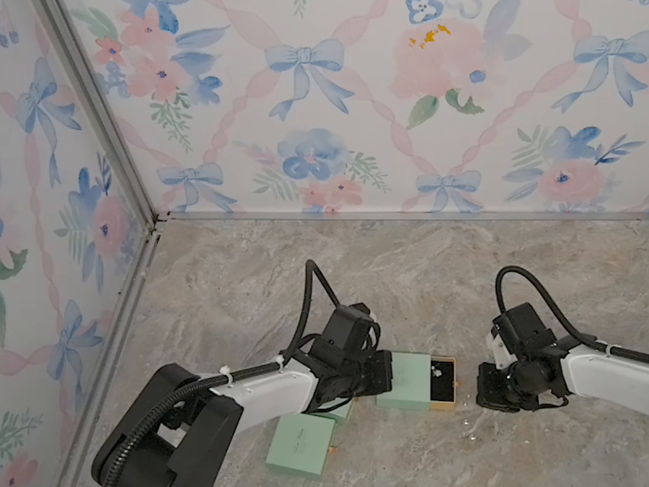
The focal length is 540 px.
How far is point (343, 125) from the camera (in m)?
1.09
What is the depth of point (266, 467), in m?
0.86
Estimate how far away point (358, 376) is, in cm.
80.7
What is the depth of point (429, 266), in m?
1.15
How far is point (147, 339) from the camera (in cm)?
103.5
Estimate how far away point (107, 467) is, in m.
0.48
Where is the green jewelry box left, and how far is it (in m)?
(340, 408), 0.826 m
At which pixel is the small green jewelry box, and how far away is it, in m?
(299, 445), 0.865 m
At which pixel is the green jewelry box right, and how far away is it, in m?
(411, 391), 0.927 m
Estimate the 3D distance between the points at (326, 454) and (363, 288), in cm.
35.8
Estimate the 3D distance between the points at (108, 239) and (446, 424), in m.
0.77
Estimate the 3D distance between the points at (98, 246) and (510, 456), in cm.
87.1
